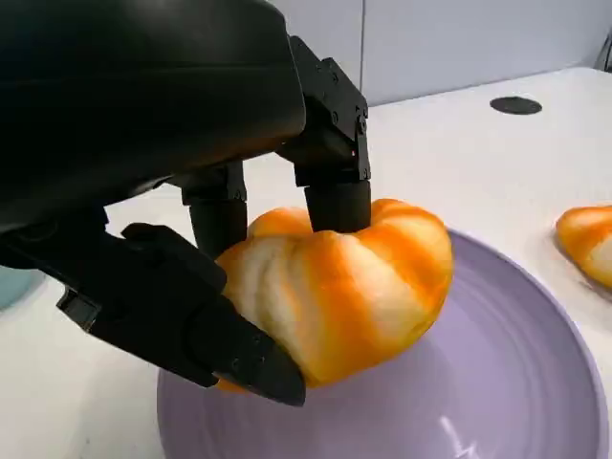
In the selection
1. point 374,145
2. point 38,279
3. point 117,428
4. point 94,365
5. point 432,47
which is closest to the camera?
point 117,428

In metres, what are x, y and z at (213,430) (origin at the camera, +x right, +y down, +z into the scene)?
(-0.044, 0.091, 0.169)

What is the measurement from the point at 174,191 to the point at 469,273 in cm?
26.0

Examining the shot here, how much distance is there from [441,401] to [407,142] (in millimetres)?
275

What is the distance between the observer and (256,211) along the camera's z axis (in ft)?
1.031

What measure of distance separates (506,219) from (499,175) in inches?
2.49

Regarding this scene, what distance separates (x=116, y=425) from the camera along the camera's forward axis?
18.3 centimetres

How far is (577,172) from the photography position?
322 millimetres

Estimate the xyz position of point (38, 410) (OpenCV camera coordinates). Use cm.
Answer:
(-14.0, 9.3, 19.1)

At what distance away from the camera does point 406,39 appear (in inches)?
17.02

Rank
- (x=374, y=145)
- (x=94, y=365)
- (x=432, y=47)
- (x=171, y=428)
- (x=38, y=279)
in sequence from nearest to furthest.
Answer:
(x=171, y=428) < (x=94, y=365) < (x=38, y=279) < (x=374, y=145) < (x=432, y=47)

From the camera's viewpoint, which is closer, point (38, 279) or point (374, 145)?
point (38, 279)

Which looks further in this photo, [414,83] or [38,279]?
[414,83]

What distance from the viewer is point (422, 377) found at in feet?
0.617

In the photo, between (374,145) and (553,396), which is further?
(374,145)

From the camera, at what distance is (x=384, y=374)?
191mm

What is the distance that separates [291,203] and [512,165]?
20.2cm

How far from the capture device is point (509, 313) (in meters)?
0.204

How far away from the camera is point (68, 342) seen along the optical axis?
0.730 ft

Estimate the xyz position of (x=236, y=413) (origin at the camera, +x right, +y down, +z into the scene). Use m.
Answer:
(-0.035, 0.087, 0.178)

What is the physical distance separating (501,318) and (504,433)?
0.061 m

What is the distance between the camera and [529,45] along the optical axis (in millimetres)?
481

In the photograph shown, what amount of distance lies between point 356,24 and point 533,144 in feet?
0.736
